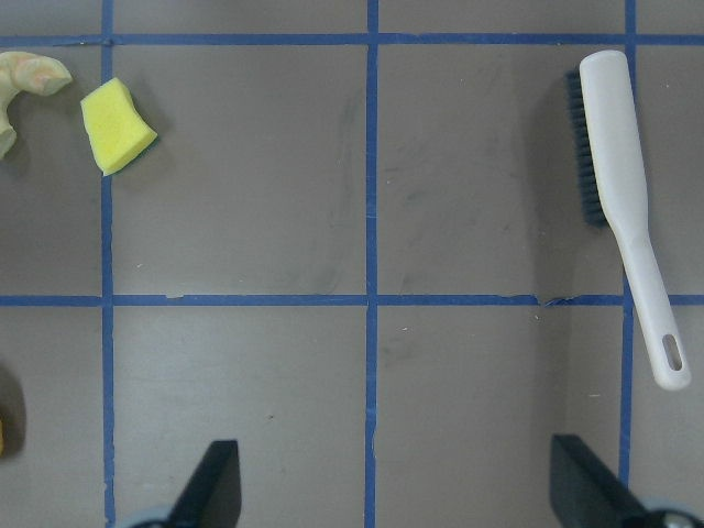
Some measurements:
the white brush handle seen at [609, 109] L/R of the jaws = Right
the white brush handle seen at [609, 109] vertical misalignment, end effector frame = 160 mm up
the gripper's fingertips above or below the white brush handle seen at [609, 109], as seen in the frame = Below
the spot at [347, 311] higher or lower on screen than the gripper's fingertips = Higher
